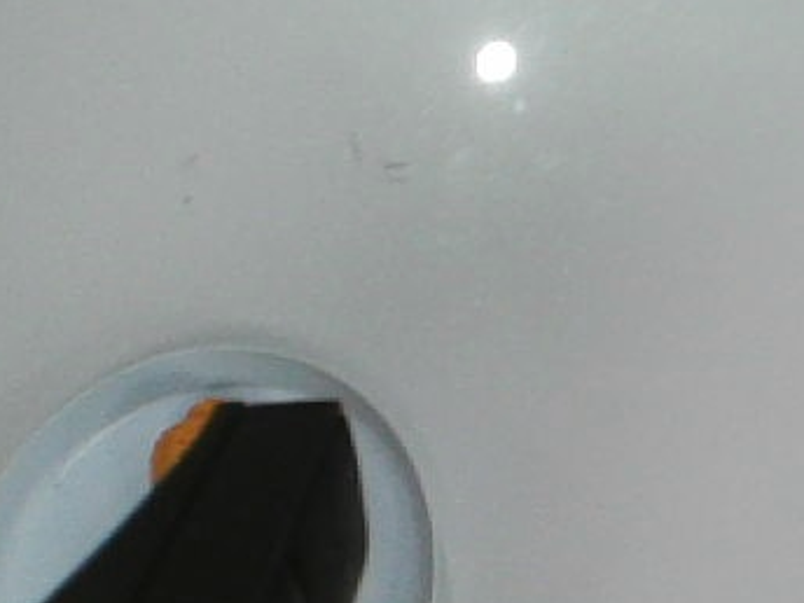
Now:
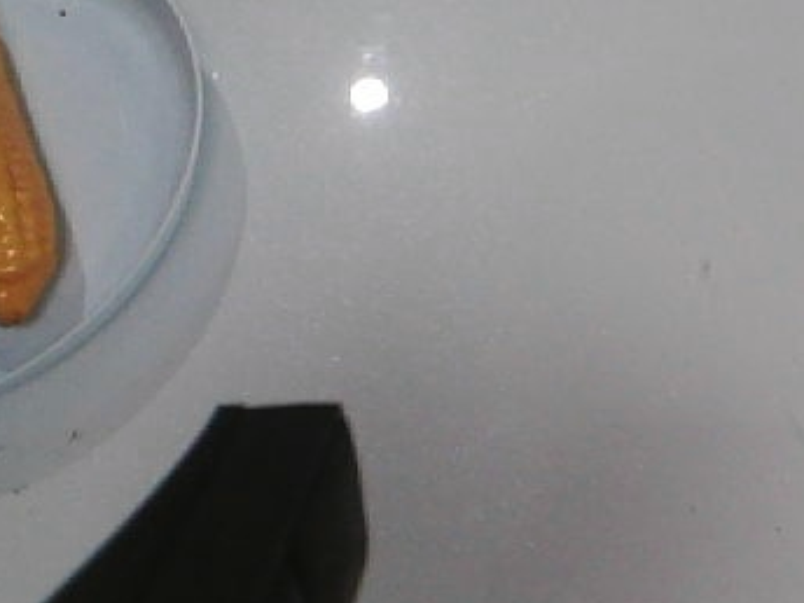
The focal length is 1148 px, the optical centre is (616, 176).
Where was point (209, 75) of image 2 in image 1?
[444, 539]
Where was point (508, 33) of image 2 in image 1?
[707, 562]
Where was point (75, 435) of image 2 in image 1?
out of view
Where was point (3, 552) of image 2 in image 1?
out of view
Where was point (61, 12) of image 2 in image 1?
hidden
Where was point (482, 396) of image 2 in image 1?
out of view
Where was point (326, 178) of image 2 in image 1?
out of view
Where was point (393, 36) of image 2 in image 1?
[607, 538]
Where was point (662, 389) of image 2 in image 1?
out of view
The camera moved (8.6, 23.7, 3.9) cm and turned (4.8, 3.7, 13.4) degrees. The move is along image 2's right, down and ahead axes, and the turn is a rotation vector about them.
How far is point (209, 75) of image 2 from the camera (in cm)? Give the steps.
Same point in image 1: (444, 539)
Lens distortion: small
Corrected for the turn = (444, 539) rotated by (-4.8, -3.7, -13.4) degrees = (466, 692)
Disparity in y = 692 - 75 = 617 px
Pixels from centre = 692 - 176 = 516 px
Depth = (focal length · move down - pixels from centre · move ahead) / disparity = (1148 · 23.7 - 516 · 3.9) / 617 = (27207.6 - 2012.4) / 617 = 25195.2 / 617 = 40.8 cm
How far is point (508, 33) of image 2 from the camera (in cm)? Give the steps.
Same point in image 1: (707, 562)
Lens distortion: small
Corrected for the turn = (707, 562) rotated by (-4.8, -3.7, -13.4) degrees = (736, 645)
Disparity in y = 645 - 33 = 612 px
Pixels from centre = 645 - 176 = 469 px
Depth = (focal length · move down - pixels from centre · move ahead) / disparity = (1148 · 23.7 - 469 · 3.9) / 612 = (27207.6 - 1829.1) / 612 = 25378.5 / 612 = 41.5 cm
